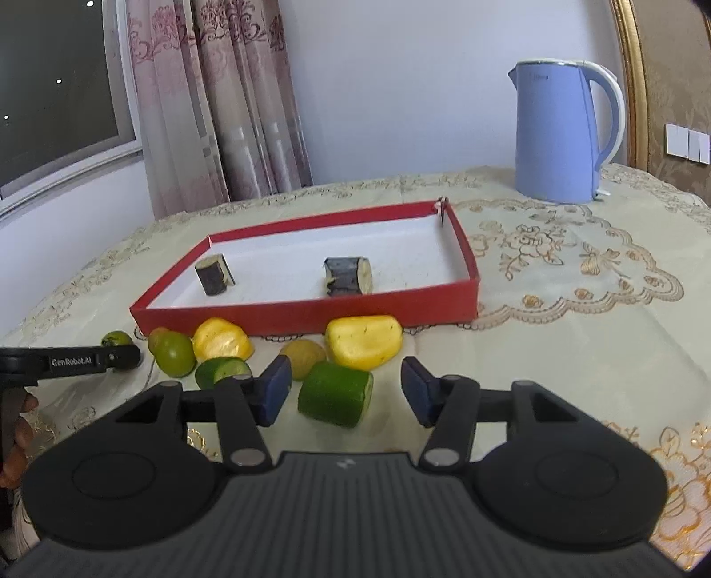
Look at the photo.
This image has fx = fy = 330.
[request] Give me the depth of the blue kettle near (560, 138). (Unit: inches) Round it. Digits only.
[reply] 15
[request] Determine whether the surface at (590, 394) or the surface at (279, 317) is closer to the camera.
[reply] surface at (590, 394)
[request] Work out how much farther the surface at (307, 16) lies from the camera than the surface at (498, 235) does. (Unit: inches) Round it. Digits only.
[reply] 27
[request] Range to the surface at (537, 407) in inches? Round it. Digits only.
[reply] 3
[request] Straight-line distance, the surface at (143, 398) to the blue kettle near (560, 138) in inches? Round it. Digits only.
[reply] 22
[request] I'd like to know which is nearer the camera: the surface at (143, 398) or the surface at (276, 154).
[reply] surface at (143, 398)
